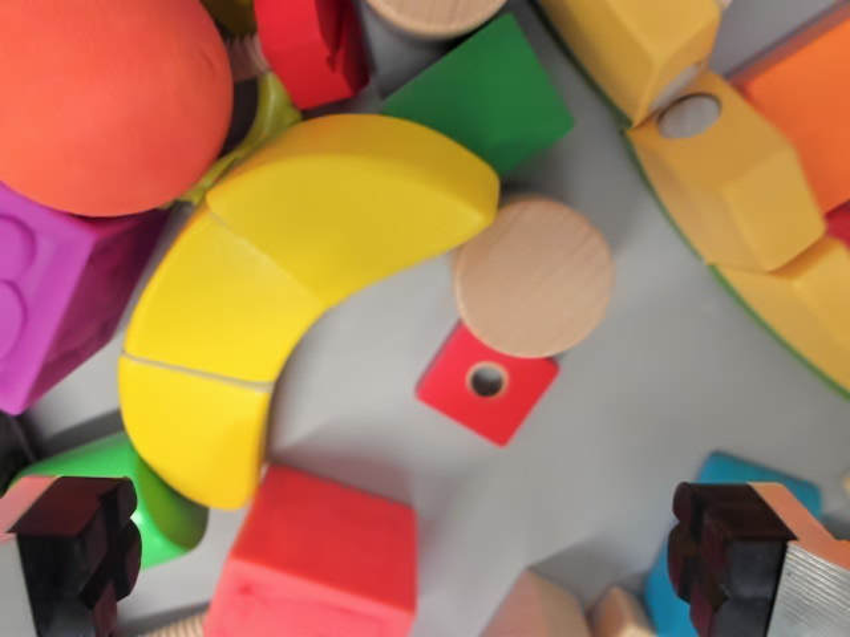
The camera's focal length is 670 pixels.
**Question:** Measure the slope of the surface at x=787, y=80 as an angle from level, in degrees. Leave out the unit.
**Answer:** 2

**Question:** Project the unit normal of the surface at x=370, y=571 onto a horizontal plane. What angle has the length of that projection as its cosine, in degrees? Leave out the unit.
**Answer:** 0

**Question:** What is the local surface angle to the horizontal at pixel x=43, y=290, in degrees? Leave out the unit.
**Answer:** 6

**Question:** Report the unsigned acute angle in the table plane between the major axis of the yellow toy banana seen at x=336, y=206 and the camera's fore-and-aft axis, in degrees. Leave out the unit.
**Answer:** 39

